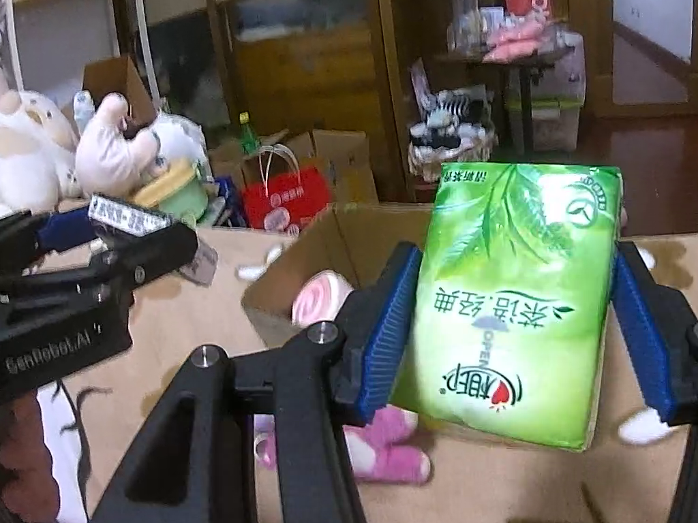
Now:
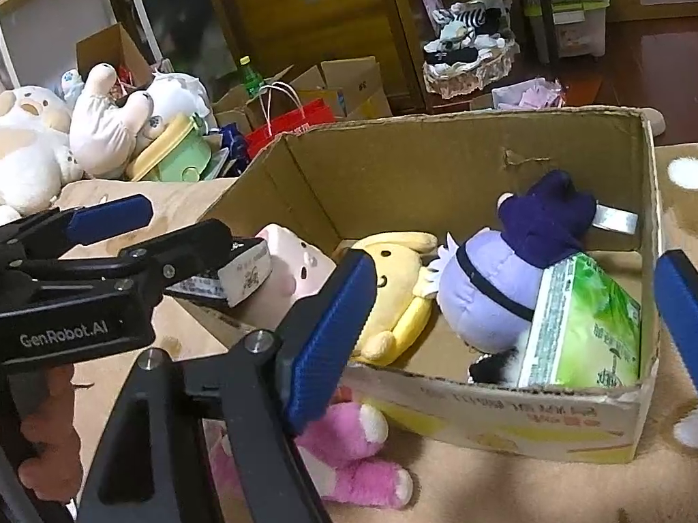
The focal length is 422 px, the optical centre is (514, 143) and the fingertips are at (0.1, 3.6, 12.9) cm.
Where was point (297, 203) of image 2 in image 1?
[338, 263]
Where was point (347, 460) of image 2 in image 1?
[385, 443]
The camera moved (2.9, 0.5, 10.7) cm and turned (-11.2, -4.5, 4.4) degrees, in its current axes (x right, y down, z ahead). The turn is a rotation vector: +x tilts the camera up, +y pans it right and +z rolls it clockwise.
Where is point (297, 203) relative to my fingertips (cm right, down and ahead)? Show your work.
In image 1: (338, 263)
Lens distortion: large, but it mostly cancels out here
With the camera's turn undone = (338, 263) rotated by (11.2, 4.5, -4.4) degrees = (387, 186)
Shift in x = 387 - 297 = 90 px
Pixels from centre = 387 - 514 = -127 px
Depth = (focal length * move right - pixels from centre * move ahead) / shift = (422 * 2.9 - (-127) * 10.7) / 90 = (1223.8 - (-1358.9)) / 90 = 2582.7 / 90 = 28.7 cm
Right of the camera ≈ -16.5 cm
Down from the camera ≈ 4.6 cm
Offset = (right, down, depth) - fingertips = (-16.5, 4.6, 28.7) - (0.1, 3.6, 12.9) = (-16.6, 1.0, 15.8) cm
Is that point where the fingertips would close? no
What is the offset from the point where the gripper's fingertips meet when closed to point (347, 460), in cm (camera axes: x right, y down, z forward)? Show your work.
In image 1: (385, 443)
Lens distortion: large, but it mostly cancels out here
With the camera's turn undone = (385, 443) rotated by (11.2, 4.5, -4.4) degrees = (450, 335)
Shift in y = 335 - 460 = -125 px
Pixels from centre = 335 - 143 = 192 px
Depth = (focal length * move down - pixels from centre * move ahead) / shift = (422 * 0.5 - 192 * 10.7) / (-125) = (211 - 2054.4) / (-125) = -1843.4 / (-125) = 14.7 cm
Right of the camera ≈ -8.0 cm
Down from the camera ≈ 15.2 cm
Offset = (right, down, depth) - fingertips = (-8.0, 15.2, 14.7) - (0.1, 3.6, 12.9) = (-8.1, 11.6, 1.8) cm
Is that point where the fingertips would close? no
